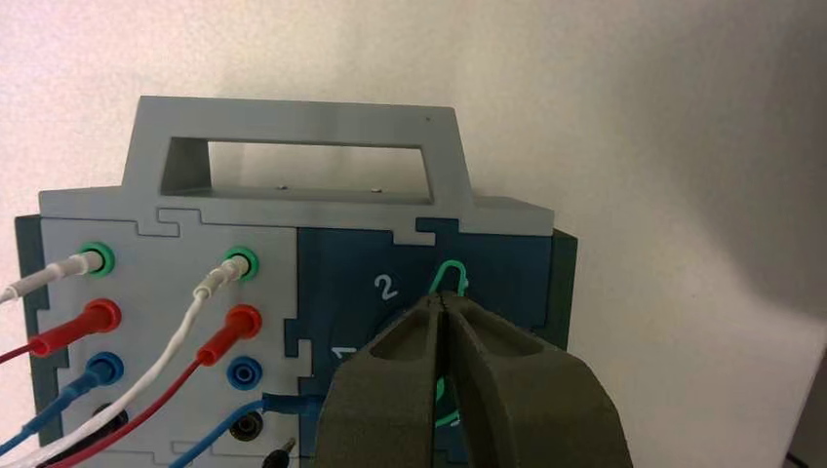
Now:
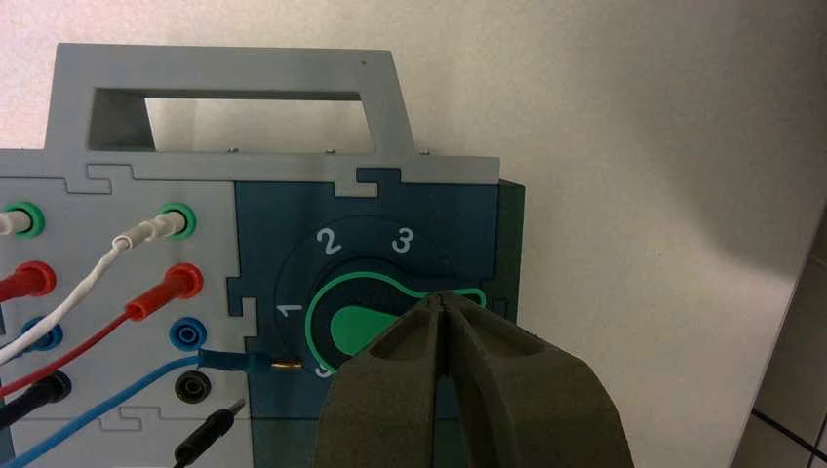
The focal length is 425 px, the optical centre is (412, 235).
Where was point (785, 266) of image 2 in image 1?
[822, 311]
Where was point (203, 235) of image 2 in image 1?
[264, 278]
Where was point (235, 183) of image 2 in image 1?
[298, 229]
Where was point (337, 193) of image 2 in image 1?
[396, 241]
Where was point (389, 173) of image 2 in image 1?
[447, 223]
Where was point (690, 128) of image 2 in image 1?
[727, 173]
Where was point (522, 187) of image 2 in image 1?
[574, 239]
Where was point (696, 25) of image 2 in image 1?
[733, 75]
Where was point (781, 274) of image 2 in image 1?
[814, 318]
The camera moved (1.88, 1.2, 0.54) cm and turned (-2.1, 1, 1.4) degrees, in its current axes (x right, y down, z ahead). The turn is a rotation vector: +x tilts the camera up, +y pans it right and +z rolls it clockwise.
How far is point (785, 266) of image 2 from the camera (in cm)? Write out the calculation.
Same point in image 1: (822, 311)
Lens distortion: small
With the camera's turn undone = (822, 311) rotated by (2.1, -1, -1.4) degrees = (807, 284)
Parallax in x = 807 - 785 = 22 px
Pixels from centre = 807 - 412 = 395 px
Depth = (focal length · move right - pixels from centre · move ahead) / parallax = (425 · 1.88 - 395 · 0.54) / 22 = (799 - 213.3) / 22 = 585.7 / 22 = 26.6 cm
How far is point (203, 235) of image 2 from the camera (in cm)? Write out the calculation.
Same point in image 1: (264, 278)
Lens distortion: small
With the camera's turn undone = (264, 278) rotated by (2.1, -1, -1.4) degrees = (257, 266)
Parallax in x = 257 - 203 = 54 px
Pixels from centre = 257 - 412 = -155 px
Depth = (focal length · move right - pixels from centre · move ahead) / parallax = (425 · 1.88 - (-155) · 0.54) / 54 = (799 - (-83.7)) / 54 = 882.7 / 54 = 16.3 cm
